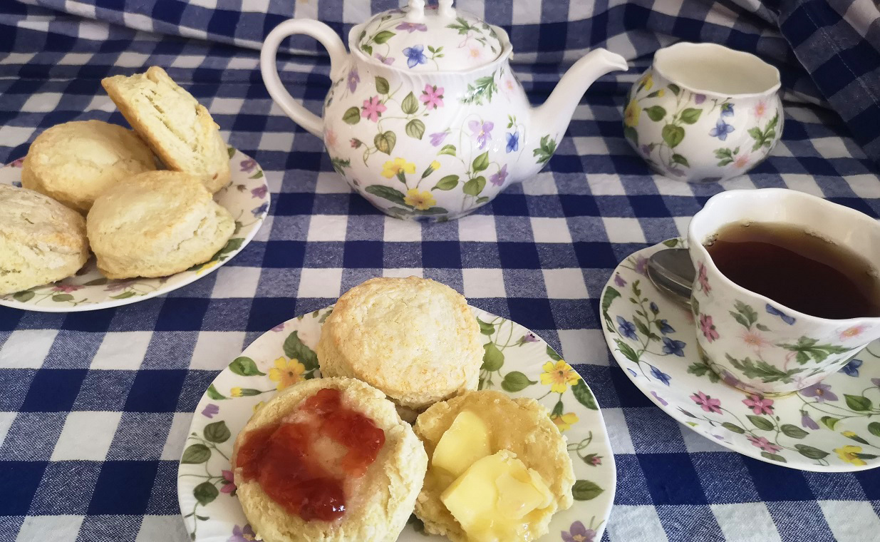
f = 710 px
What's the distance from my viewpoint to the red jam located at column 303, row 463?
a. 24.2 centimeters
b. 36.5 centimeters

a. 24.2 centimeters

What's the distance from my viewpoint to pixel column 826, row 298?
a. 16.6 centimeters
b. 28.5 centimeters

b. 28.5 centimeters

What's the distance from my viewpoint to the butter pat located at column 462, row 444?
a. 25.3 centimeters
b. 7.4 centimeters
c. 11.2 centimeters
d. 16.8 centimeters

a. 25.3 centimeters

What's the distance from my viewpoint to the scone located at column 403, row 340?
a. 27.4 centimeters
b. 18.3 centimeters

a. 27.4 centimeters

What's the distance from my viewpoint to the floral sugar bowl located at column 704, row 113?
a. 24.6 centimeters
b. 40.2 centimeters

b. 40.2 centimeters

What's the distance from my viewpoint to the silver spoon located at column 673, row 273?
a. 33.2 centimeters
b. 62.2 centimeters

a. 33.2 centimeters

